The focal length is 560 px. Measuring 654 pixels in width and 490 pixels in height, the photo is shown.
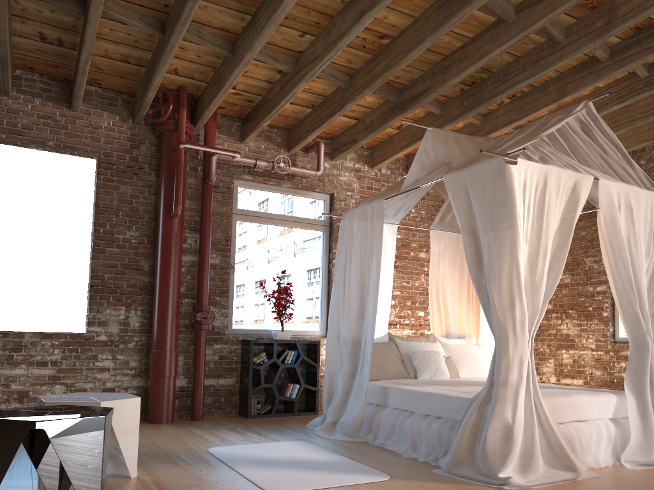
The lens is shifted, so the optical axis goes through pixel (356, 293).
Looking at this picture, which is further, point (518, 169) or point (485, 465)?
point (518, 169)

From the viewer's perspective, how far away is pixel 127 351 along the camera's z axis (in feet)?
18.8

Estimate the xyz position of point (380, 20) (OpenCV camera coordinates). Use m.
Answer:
(0.20, -2.25, 4.64)

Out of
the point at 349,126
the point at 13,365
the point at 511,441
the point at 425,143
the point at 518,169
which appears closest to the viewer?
the point at 511,441

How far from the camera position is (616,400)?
4331 millimetres

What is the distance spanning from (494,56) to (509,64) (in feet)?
2.25

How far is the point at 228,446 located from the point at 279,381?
2.13 meters

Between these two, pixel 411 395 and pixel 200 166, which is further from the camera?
pixel 200 166

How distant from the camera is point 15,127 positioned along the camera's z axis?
5342 mm

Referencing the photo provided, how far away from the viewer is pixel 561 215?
3.99 meters

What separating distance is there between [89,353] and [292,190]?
9.57 ft

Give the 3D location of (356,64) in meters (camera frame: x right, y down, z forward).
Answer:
(0.00, -2.16, 5.32)

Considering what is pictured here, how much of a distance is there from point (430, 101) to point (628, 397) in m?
3.52

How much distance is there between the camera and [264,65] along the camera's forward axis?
5319mm

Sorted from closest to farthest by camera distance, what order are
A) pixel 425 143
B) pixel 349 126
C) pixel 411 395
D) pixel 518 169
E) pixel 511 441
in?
pixel 511 441, pixel 518 169, pixel 411 395, pixel 425 143, pixel 349 126

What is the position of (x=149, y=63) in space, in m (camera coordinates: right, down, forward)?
(-1.90, -2.13, 5.20)

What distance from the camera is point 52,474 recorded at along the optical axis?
9.91ft

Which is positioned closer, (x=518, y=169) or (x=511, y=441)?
(x=511, y=441)

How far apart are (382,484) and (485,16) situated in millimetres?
3718

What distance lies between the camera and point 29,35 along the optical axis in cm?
481

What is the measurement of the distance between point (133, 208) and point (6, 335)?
5.53ft

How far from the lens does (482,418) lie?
3.67m

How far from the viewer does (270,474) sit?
357 centimetres
